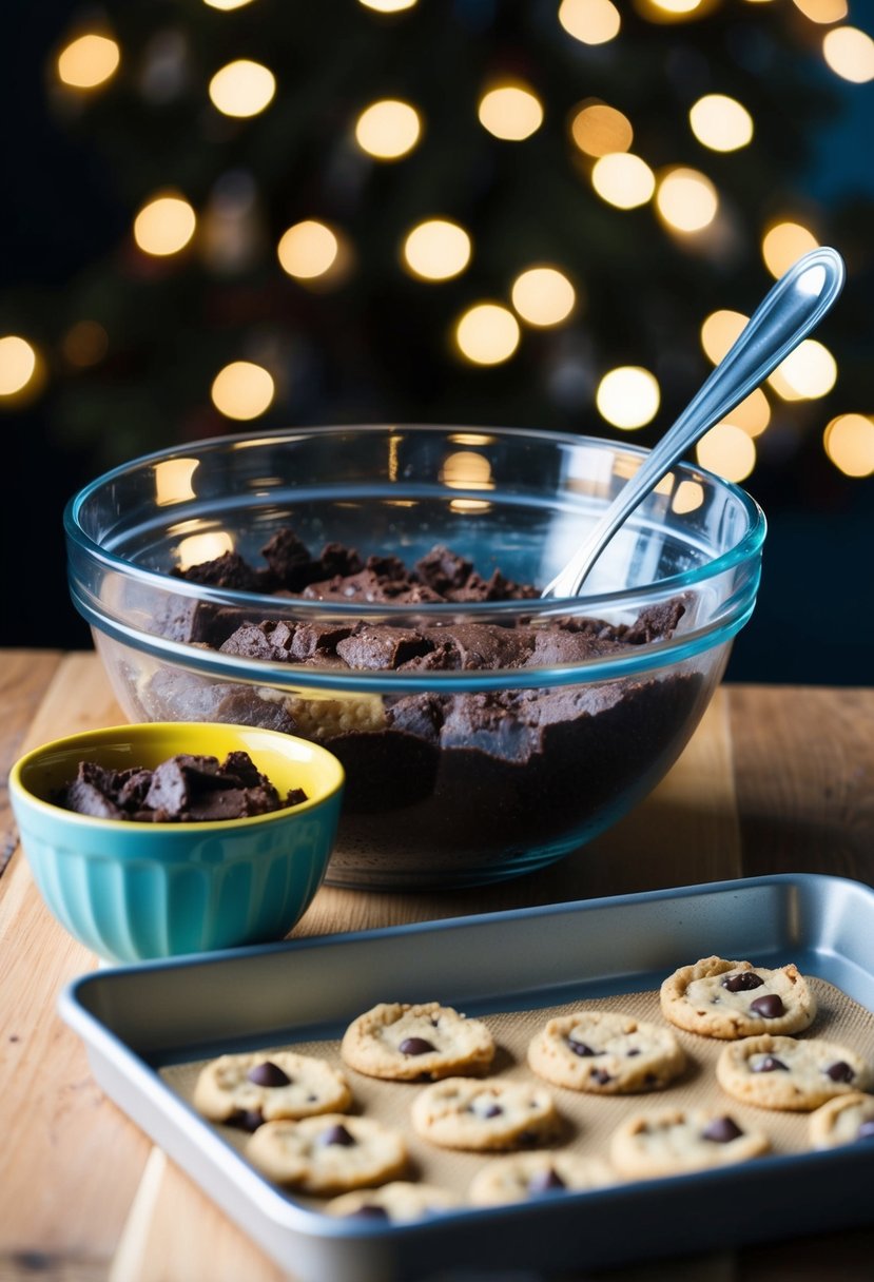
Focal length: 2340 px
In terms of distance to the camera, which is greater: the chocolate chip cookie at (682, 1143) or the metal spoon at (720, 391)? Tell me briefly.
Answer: The farther one is the metal spoon.
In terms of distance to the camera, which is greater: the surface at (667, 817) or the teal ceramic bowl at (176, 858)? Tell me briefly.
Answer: The farther one is the surface at (667, 817).
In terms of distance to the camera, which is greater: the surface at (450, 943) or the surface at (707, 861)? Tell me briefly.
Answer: The farther one is the surface at (707, 861).
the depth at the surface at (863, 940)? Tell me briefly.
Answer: 77.8 cm from the camera.
